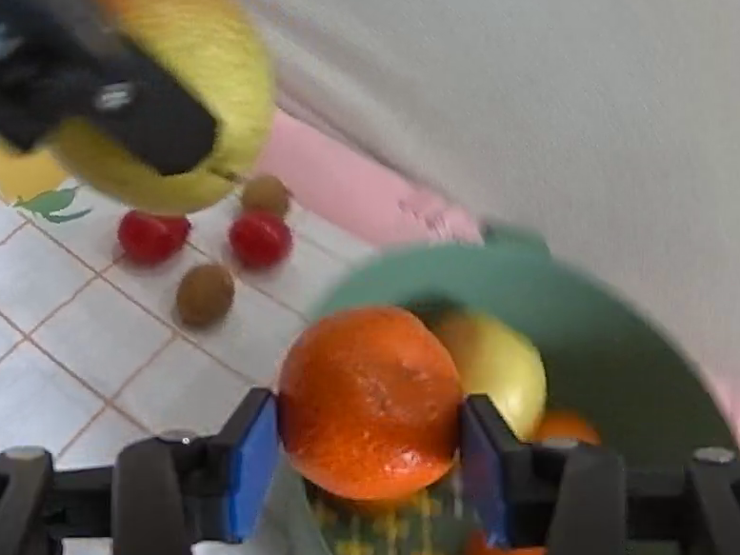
Q: Suppose the orange at (367, 384) is pushed on its left side, camera view. Does it slide toward the red tomato at (150, 238)?
A: No
Q: To pan the camera from the orange at (367, 384) toward the red tomato at (150, 238), which way should it turn, right or left?
A: Left
